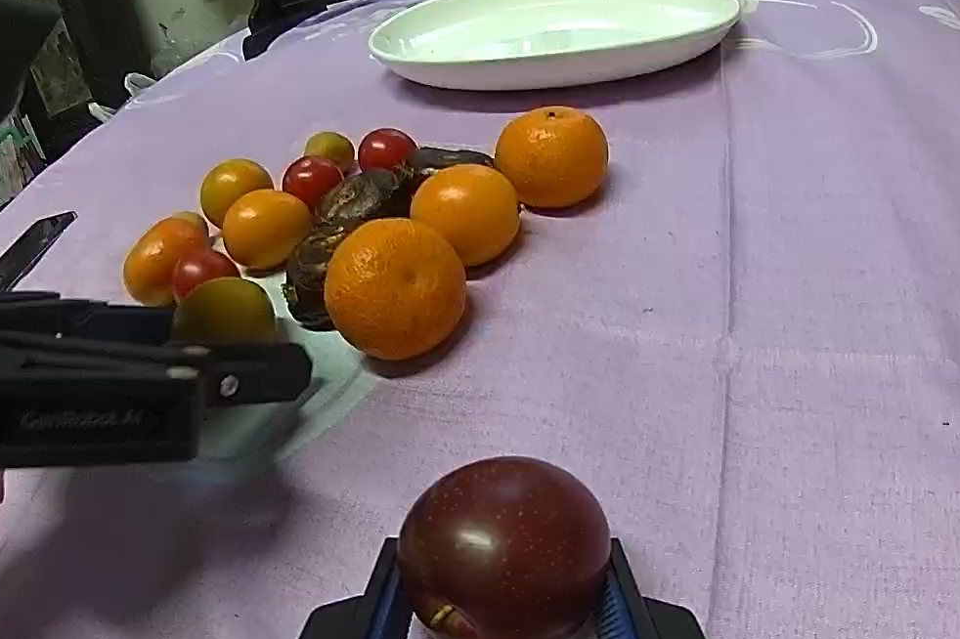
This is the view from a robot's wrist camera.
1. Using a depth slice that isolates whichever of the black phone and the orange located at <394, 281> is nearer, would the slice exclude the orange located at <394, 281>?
No
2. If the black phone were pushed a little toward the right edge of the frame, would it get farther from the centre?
No
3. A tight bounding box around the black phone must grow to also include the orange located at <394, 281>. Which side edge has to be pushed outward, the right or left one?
Right
